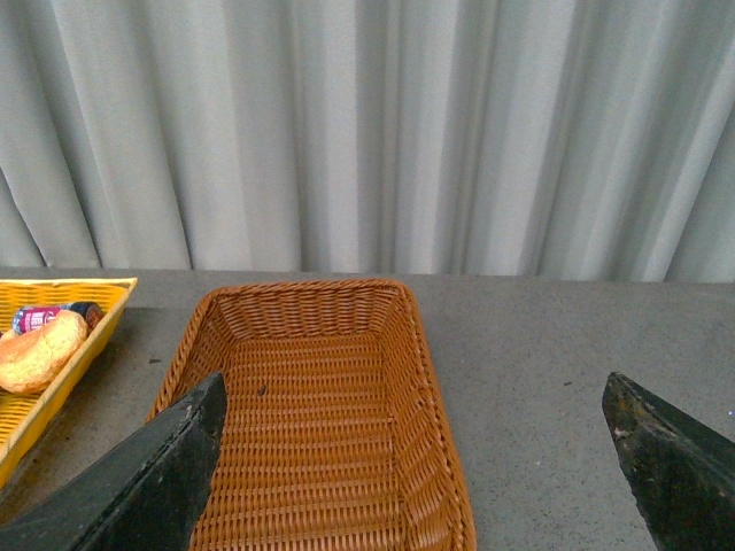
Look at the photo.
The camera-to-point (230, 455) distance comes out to 400 mm.
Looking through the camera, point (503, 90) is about 595 mm away.
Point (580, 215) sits 671 mm from the camera.
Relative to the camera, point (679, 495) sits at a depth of 78 mm.
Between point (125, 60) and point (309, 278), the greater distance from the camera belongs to point (309, 278).
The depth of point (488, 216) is 684 mm.
